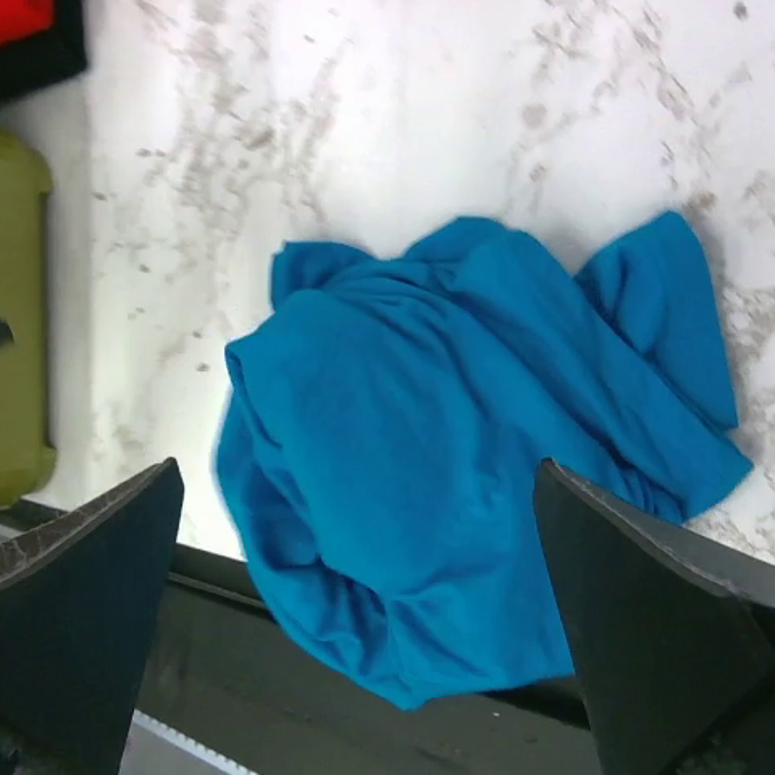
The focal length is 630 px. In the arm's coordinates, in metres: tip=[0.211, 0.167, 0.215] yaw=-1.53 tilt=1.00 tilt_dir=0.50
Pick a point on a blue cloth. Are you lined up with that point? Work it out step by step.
Blue cloth: pixel (407, 388)
Spot straight below the gripper: (568, 428)
Offset right in the picture: about -0.066 m
Offset up in the picture: about 0.019 m
Picture right, in the arm's axes = (cos(yaw), sin(yaw)) = (cos(-1.53), sin(-1.53)) = (0.041, -0.999)
Picture up, in the arm's axes = (-sin(yaw), cos(yaw)) = (0.999, 0.041)
Move = offset right * picture right + offset up * picture up = -0.066 * (0.041, -0.999) + 0.019 * (0.999, 0.041) = (0.016, 0.067) m
Target = tip + move = (0.211, 0.167) + (0.016, 0.067) = (0.227, 0.234) m
Length of the move = sqrt(0.016^2 + 0.067^2) = 0.069 m
Lined up (within 0.02 m)? 0.069 >= 0.02, so no
